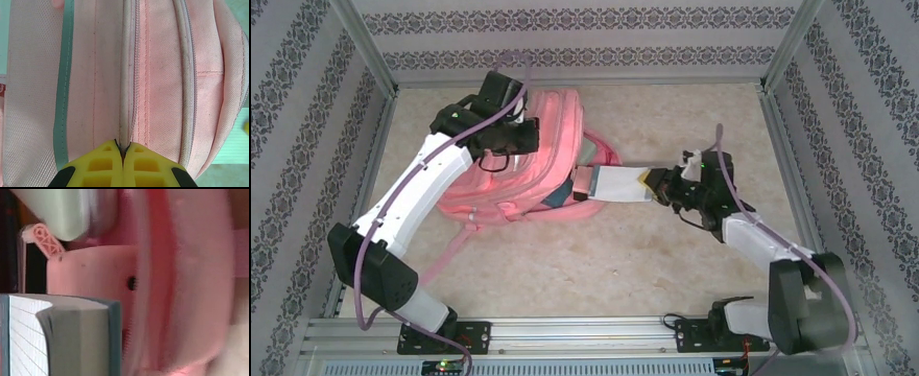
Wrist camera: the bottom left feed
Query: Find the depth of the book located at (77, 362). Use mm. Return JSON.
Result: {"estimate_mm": 63}
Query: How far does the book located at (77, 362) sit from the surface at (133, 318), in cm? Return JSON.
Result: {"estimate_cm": 11.6}
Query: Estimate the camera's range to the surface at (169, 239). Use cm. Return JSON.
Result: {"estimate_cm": 17.6}
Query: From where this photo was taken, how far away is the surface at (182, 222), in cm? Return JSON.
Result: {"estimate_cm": 17.6}
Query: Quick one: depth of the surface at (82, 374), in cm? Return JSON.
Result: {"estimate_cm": 6.4}
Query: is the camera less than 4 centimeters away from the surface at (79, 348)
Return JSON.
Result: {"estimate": false}
